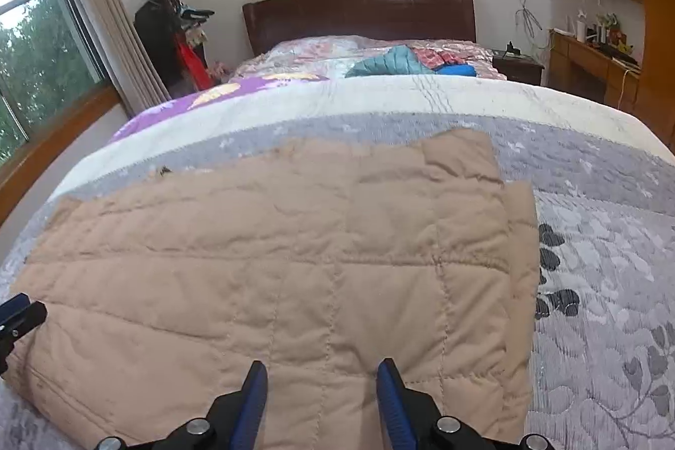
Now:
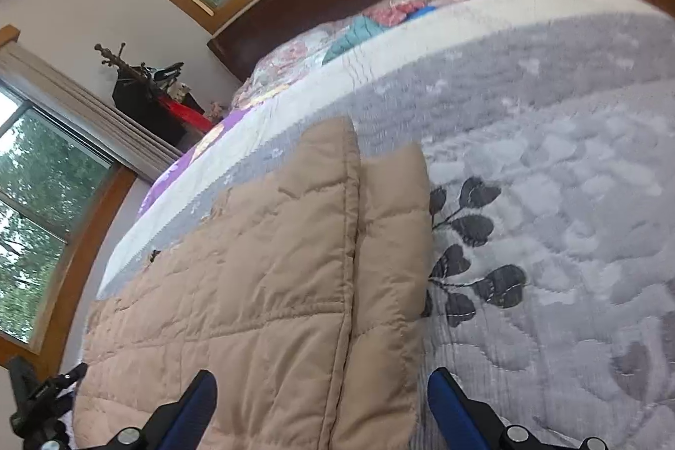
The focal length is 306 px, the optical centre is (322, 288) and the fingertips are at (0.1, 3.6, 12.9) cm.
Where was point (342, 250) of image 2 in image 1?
[508, 232]
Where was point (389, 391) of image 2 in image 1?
[529, 348]
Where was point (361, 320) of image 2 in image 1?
[515, 289]
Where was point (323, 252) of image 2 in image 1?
[498, 228]
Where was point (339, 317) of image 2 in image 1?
[508, 279]
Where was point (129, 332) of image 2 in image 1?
[140, 237]
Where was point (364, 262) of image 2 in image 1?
[514, 247]
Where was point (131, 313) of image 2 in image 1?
[137, 218]
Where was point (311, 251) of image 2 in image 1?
[489, 221]
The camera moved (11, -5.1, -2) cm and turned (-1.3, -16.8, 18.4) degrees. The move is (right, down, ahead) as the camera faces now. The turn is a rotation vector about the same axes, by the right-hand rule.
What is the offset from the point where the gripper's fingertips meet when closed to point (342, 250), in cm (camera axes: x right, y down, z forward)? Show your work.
Same point in image 1: (508, 232)
Lens distortion: too large to triangulate
Estimated depth ≈ 13.0 cm
Right of the camera = (x - centre x) * depth / focal length = (342 - 322) * 13.0 / 306 = 0.8 cm
Down from the camera = (y - centre y) * depth / focal length = (250 - 288) * 13.0 / 306 = -1.6 cm
From the fingertips = (right, down, depth) - fingertips = (0.8, -1.6, 13.0) - (0.1, 3.6, 12.9) = (0.7, -5.2, 0.1) cm
Is that point where the fingertips would close? no
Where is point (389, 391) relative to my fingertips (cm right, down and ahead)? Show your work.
Same point in image 1: (529, 348)
Lens distortion: too large to triangulate
Estimated depth ≈ 11.1 cm
Right of the camera ≈ 2.6 cm
Down from the camera ≈ 3.9 cm
From the fingertips = (right, down, depth) - fingertips = (2.6, 3.9, 11.1) - (0.1, 3.6, 12.9) = (2.5, 0.3, -1.8) cm
Is that point where the fingertips would close? maybe
